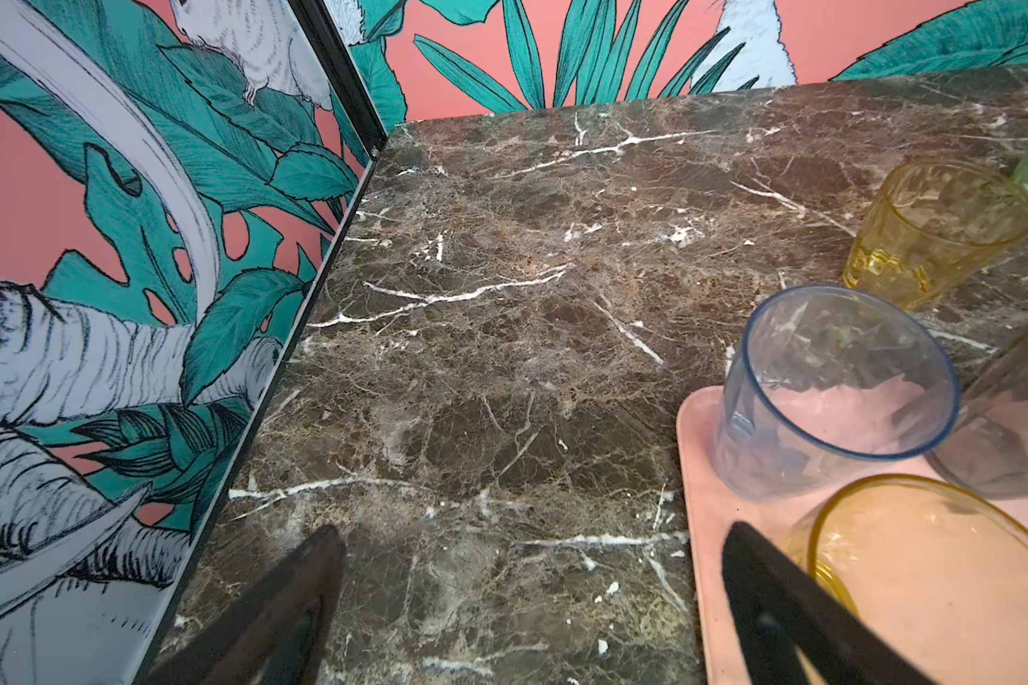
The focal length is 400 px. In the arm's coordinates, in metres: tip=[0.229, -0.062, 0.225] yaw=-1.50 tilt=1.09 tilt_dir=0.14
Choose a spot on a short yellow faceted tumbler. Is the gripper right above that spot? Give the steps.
Short yellow faceted tumbler: at (948, 213)
Where the gripper would land: (568, 594)
Error right in the picture: about 0.321 m
Error up in the picture: about 0.231 m
Picture right, in the arm's axes = (cos(yaw), sin(yaw)) = (cos(-1.50), sin(-1.50)) = (0.071, -0.997)
Picture up, in the arm's axes = (-sin(yaw), cos(yaw)) = (0.997, 0.071)
Move = error right * picture right + error up * picture up = 0.321 * (0.071, -0.997) + 0.231 * (0.997, 0.071) = (0.253, -0.304) m
Target = tip + move = (0.229, -0.062) + (0.253, -0.304) = (0.482, -0.366) m
Distance to move = sqrt(0.253^2 + (-0.304)^2) = 0.396 m
Lined up (within 0.02 m)? 0.396 >= 0.02, so no
